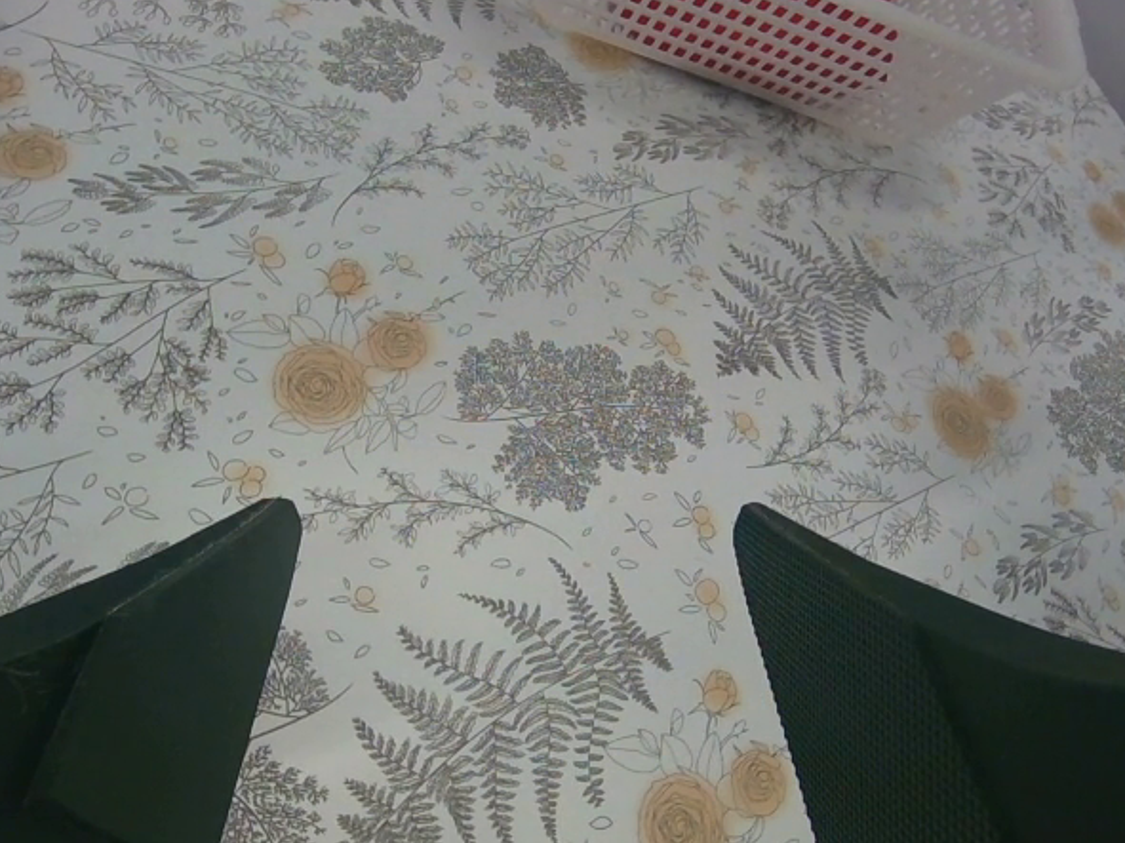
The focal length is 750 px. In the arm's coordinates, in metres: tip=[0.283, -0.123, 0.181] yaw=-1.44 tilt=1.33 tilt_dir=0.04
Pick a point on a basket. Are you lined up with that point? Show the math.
Basket: pixel (882, 69)
Going straight down, the gripper lands at: (377, 640)
Gap right in the picture ≈ 0.259 m
Gap up in the picture ≈ 0.332 m
Picture right, in the arm's axes = (cos(yaw), sin(yaw)) = (cos(-1.44), sin(-1.44)) = (0.130, -0.991)
Picture up, in the arm's axes = (-sin(yaw), cos(yaw)) = (0.991, 0.130)
Move = gap right × picture right + gap up × picture up = 0.259 × (0.130, -0.991) + 0.332 × (0.991, 0.130) = (0.363, -0.214) m
New position = tip + move = (0.283, -0.123) + (0.363, -0.214) = (0.646, -0.337) m
Distance to move = √(0.363² + (-0.214)²) = 0.421 m
Lined up (within 0.02 m)? 0.421 ≥ 0.02, so no
